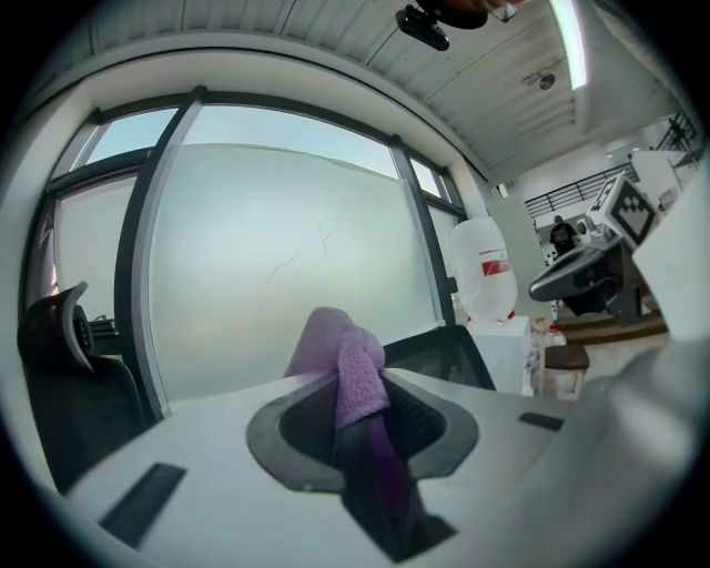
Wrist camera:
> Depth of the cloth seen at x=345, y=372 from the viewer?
Maybe 8.9 centimetres.
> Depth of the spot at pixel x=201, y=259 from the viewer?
Maybe 52.7 centimetres.
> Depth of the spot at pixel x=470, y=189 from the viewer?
Maybe 156.6 centimetres.
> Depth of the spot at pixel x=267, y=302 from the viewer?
Maybe 64.5 centimetres.
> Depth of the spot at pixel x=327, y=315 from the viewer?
Maybe 11.9 centimetres.
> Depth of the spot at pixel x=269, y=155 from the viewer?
Maybe 72.4 centimetres.
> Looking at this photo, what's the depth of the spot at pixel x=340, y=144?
The depth is 100.5 centimetres.
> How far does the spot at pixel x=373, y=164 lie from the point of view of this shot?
Depth: 114.1 centimetres.
